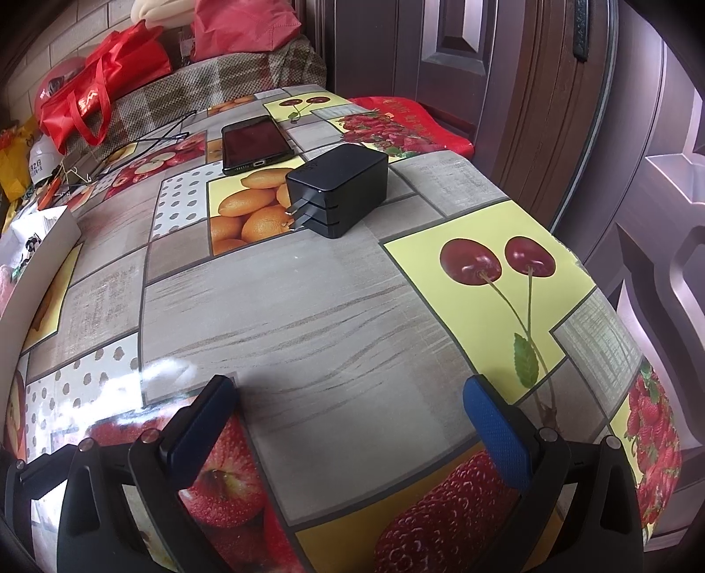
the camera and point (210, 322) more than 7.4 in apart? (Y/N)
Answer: N
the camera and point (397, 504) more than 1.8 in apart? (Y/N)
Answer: Y
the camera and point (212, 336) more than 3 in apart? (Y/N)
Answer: Y
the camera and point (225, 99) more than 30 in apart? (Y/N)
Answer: N
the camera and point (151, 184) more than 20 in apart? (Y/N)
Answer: N
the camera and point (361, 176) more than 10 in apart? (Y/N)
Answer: N
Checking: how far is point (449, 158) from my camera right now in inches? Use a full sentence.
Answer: The camera is separated from point (449, 158) by 8.6 in.
